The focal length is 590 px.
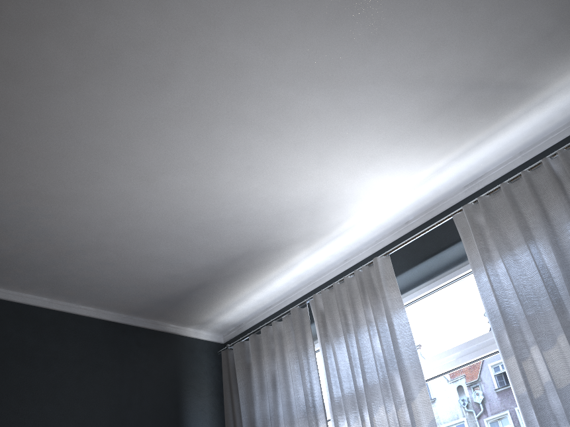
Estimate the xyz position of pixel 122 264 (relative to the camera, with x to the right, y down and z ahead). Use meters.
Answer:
(-0.98, 0.31, 3.53)

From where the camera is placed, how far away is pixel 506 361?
267 cm

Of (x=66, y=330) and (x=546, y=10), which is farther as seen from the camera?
(x=66, y=330)

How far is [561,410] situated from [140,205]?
2180 millimetres

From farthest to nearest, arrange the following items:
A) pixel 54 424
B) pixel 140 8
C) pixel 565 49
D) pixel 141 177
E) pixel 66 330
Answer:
pixel 66 330 > pixel 54 424 > pixel 141 177 > pixel 565 49 > pixel 140 8

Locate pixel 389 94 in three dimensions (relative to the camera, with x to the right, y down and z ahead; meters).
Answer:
(0.47, -0.53, 2.63)

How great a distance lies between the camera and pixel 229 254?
142 inches

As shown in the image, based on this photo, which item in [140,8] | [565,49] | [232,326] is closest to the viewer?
[140,8]

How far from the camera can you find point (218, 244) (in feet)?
11.4

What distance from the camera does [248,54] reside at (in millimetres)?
2339

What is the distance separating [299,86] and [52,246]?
1720 mm

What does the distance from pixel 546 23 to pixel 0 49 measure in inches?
84.3

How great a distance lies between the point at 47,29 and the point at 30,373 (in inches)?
87.2

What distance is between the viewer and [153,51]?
2263 millimetres

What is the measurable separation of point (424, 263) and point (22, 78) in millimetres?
2305

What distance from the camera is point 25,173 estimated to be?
9.01 feet

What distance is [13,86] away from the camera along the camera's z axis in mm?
2315

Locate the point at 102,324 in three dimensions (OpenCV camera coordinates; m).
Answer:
(-1.24, 0.76, 3.97)

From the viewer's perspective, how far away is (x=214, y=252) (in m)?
3.56

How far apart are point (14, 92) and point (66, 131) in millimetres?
278

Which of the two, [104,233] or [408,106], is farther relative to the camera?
[104,233]

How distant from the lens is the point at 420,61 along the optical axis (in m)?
2.49
